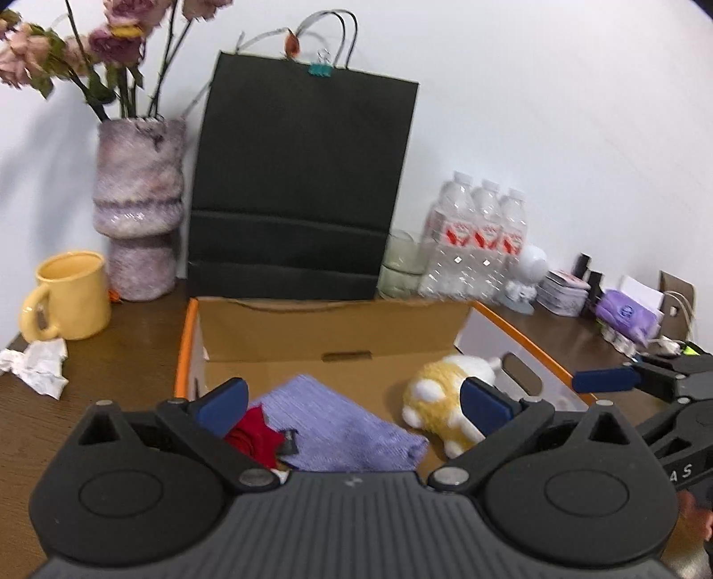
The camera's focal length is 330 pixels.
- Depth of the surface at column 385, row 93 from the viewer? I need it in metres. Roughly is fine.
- 0.34 metres.
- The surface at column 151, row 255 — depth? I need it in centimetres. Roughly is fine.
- 37 centimetres or so.
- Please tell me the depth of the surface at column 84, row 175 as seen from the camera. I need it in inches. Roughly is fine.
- It's about 15 inches away.
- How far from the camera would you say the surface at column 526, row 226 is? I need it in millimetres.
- The depth is 557 millimetres.
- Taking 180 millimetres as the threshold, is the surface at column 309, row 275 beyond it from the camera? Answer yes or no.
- Yes.
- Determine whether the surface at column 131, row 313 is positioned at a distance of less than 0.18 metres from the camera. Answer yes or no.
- No.
